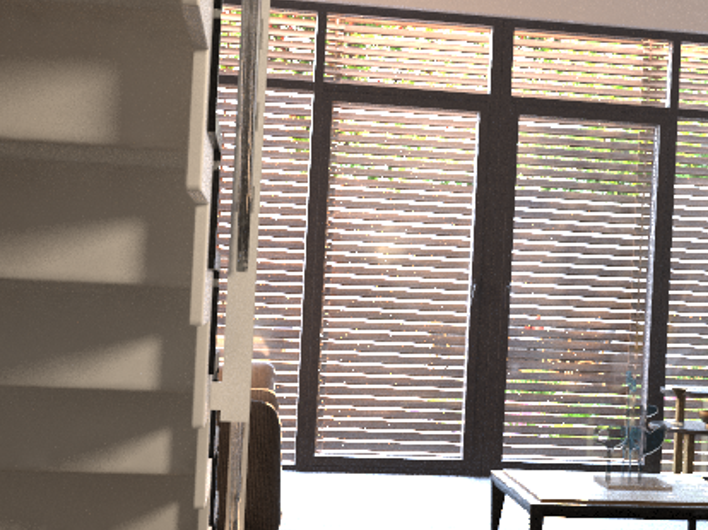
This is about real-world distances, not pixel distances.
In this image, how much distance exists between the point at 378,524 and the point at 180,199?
5.43m

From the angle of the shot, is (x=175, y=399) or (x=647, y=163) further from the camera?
(x=647, y=163)

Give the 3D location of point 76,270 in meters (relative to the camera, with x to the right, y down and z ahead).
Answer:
(-0.39, 0.01, 2.19)

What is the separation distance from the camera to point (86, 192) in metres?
2.19

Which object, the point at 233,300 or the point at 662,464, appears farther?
the point at 662,464

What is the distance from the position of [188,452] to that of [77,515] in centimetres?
40

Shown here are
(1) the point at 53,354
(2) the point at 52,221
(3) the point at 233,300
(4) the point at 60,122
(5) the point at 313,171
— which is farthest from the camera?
(5) the point at 313,171

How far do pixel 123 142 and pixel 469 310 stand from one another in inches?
304

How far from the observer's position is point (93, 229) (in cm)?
219

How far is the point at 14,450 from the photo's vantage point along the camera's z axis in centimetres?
276

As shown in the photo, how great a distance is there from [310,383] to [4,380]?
7.04 metres

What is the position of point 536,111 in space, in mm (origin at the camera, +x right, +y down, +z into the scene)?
(1157, -975, 9584)

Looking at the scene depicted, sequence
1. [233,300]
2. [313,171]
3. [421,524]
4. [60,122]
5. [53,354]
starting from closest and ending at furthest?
[60,122] < [53,354] < [233,300] < [421,524] < [313,171]

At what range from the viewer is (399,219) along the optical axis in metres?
9.60

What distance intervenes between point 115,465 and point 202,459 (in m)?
0.16

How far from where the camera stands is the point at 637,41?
971 centimetres

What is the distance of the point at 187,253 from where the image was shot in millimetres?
2195

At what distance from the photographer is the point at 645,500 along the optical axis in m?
6.31

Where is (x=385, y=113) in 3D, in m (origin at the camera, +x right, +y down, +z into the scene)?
(0.20, -0.95, 9.61)

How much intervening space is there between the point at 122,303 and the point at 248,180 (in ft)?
0.92

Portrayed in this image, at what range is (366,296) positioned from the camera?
377 inches

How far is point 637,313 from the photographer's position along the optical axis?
9690mm

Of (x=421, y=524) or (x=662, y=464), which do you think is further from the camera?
(x=662, y=464)
